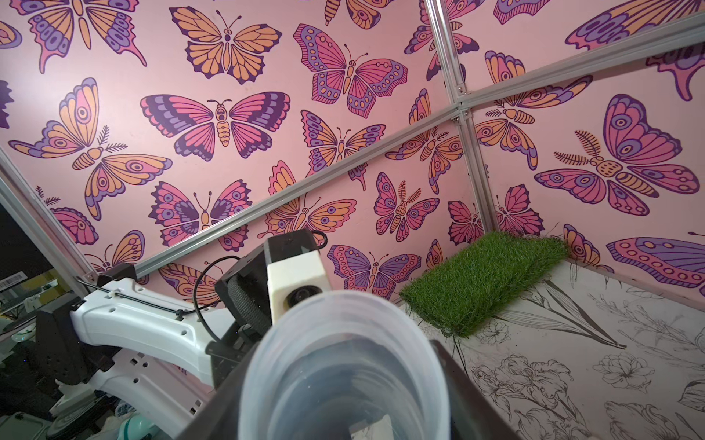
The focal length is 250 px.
Question: What's the range from the camera to the spot at (x=233, y=386)?
Answer: 0.072 meters

Question: So which is further, the spot at (x=379, y=72) or the spot at (x=586, y=156)?
Answer: The spot at (x=379, y=72)

Question: Distance from camera: which is greater, the spot at (x=56, y=133) or the spot at (x=517, y=416)?
Answer: The spot at (x=56, y=133)

Question: Between the spot at (x=216, y=270) and the spot at (x=514, y=63), what's closest to the camera?
Answer: The spot at (x=514, y=63)

